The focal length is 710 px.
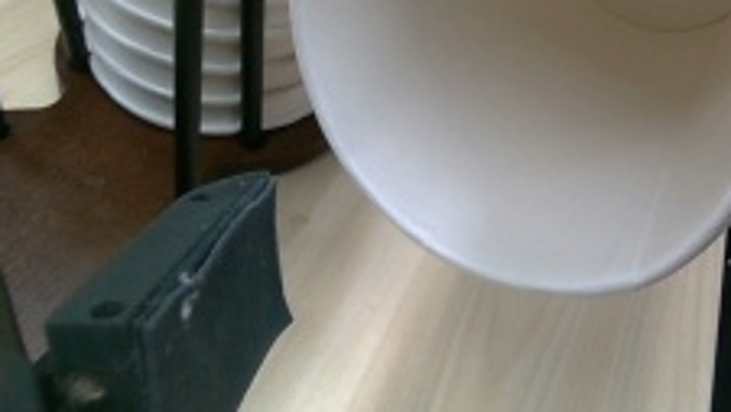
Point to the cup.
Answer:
[553,40]

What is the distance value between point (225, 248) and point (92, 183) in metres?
0.154

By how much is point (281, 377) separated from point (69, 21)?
0.431 feet

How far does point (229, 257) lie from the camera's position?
3.41 inches

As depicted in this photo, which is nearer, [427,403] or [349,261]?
[427,403]

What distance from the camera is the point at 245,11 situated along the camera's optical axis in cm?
20.0

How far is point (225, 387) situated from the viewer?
8.8cm

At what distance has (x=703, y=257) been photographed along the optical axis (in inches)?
10.61

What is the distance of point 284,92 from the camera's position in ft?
0.791

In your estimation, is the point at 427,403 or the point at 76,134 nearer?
the point at 427,403

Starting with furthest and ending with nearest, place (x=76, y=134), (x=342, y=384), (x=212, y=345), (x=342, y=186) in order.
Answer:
(x=342, y=186) > (x=76, y=134) > (x=342, y=384) > (x=212, y=345)

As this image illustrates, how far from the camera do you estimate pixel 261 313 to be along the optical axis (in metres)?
0.100

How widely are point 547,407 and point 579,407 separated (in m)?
0.011

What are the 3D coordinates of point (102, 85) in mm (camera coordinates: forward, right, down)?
(248, -86, -40)

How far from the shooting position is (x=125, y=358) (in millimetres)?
70

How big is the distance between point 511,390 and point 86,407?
168 millimetres

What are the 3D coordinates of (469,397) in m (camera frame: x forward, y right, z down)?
(0.215, 0.032, 0.058)

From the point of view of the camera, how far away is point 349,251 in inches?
9.44
